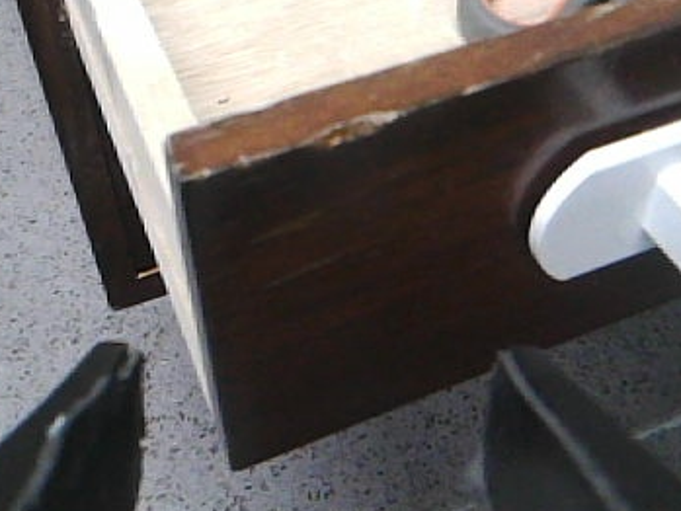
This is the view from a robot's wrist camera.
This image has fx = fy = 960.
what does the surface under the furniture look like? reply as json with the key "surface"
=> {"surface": "grey with dark speckles"}
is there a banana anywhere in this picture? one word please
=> no
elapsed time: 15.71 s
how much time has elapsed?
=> 15.71 s have elapsed.
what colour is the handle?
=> white
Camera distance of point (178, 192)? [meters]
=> 0.123 metres
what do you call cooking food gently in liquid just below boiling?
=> simmering
